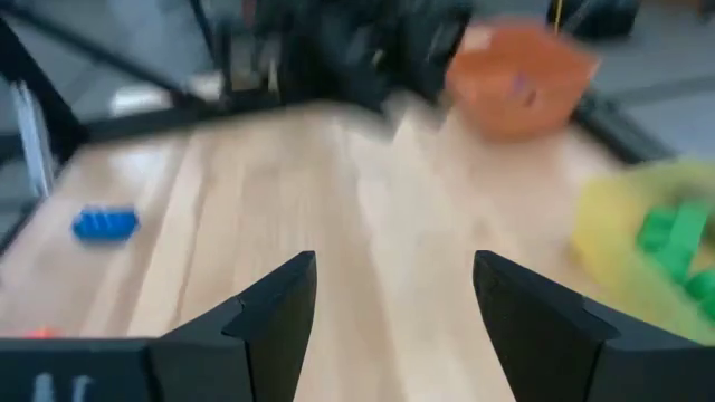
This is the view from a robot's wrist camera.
> Tell me if the fingertips are on the left or right side of the blue block near (x=103, y=225) as seen in the image.
1: right
2: left
1: right
> The blue block near (x=103, y=225): which way does the green block near (x=698, y=286) have to move to get there, right or left?
1: right
2: left
2: left
> Horizontally, relative to the blue block near (x=103, y=225), is the yellow bin near (x=619, y=197) left or right in the picture?
1: right
2: left
1: right
> Considering only the image's vertical axis, to reach the blue block near (x=103, y=225), which way does the green block near (x=698, y=286) need to move?
1: up
2: down
1: up
> Is the blue block near (x=103, y=225) supposed to come closer to the camera or go farther from the camera to get to the green block near (x=698, y=286)?
1: closer
2: farther
1: closer
> gripper goes 40cm forward, fingertips short of the yellow bin near (x=619, y=197)?
1: Yes
2: No
2: No
